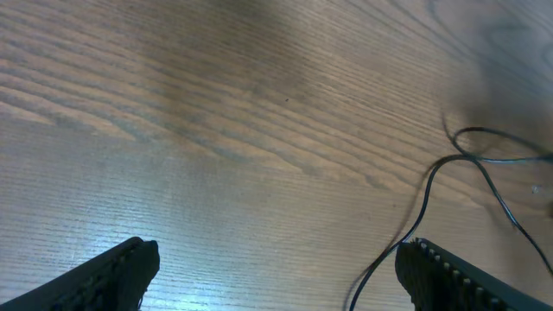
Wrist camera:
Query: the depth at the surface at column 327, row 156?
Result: About 12.1 inches
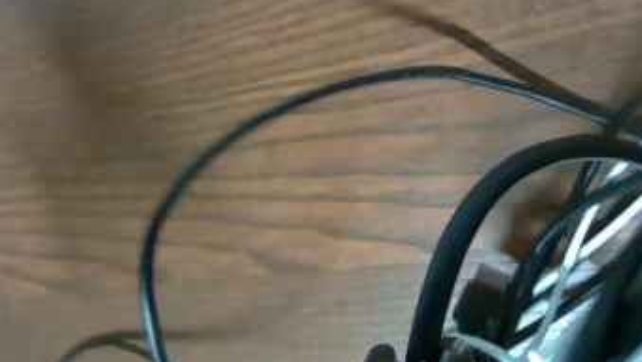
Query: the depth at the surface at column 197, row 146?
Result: About 12.6 inches
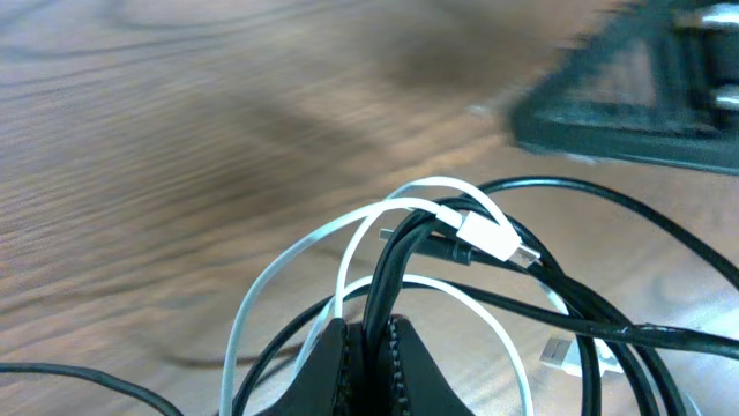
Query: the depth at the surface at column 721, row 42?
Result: About 3.9 inches
